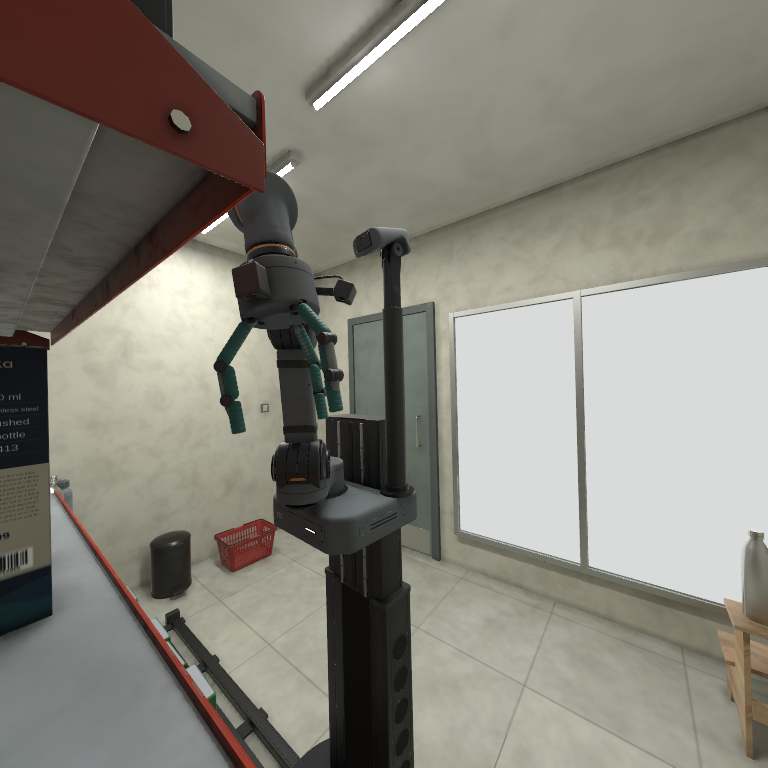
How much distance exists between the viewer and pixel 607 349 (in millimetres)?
1874

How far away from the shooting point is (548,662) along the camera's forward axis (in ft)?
5.33

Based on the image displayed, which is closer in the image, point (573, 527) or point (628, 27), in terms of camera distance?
point (628, 27)

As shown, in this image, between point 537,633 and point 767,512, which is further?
point 537,633

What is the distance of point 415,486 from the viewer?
271.8 centimetres

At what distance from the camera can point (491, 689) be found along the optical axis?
1.49 m

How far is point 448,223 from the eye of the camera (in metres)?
2.50

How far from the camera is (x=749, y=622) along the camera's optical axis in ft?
3.97

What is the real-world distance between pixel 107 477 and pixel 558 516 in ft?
10.00

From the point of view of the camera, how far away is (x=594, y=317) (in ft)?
6.27

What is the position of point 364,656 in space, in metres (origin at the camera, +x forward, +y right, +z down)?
(0.878, -0.054, 0.754)

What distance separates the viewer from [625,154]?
1781 millimetres

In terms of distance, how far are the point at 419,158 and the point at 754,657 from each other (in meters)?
2.81

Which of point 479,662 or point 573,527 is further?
point 573,527

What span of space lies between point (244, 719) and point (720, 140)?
3.52 meters

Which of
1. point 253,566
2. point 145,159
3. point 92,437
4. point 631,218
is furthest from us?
point 253,566

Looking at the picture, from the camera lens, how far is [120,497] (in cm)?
224.7

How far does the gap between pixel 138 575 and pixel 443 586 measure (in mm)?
2216

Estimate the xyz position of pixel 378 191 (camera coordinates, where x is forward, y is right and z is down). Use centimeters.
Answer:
(206.5, -3.6, -125.3)

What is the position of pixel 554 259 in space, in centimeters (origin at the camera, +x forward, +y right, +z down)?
(205.0, 110.1, -80.4)

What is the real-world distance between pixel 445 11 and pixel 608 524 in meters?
2.51

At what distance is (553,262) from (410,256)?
115.3 centimetres

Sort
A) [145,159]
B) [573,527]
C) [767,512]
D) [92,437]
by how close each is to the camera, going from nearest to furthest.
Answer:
[145,159]
[767,512]
[573,527]
[92,437]
